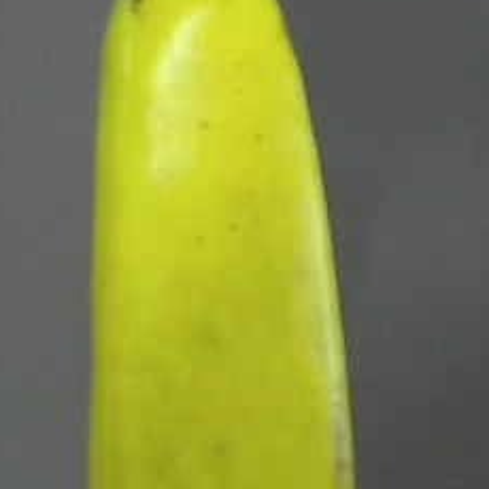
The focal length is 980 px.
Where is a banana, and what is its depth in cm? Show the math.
Position in the image: (220, 396)
Edge pixels: (94, 285), (334, 285)
Apparent size = 334 - 94 = 240 px
Real size ≈ 3.4 cm
Distance = focal length × real size / apparent size = 980 × 3.4 / 240 = 13.9 cm
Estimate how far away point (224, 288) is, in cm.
13.3
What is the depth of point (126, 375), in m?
0.136
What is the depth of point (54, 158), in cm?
44.1
